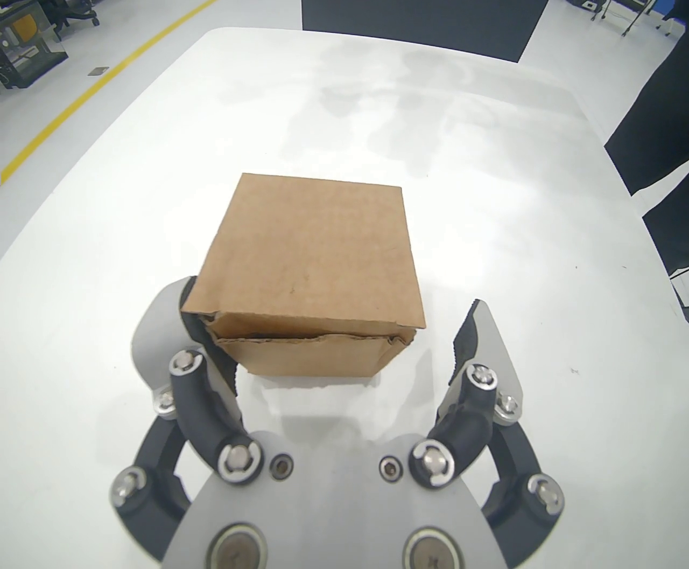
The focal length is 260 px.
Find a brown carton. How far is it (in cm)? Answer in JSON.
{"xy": [307, 264], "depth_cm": 9.6}
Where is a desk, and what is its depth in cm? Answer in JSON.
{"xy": [484, 161], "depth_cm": 26.7}
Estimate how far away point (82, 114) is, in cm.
136.9
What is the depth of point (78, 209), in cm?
21.8
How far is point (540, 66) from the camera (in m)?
2.13
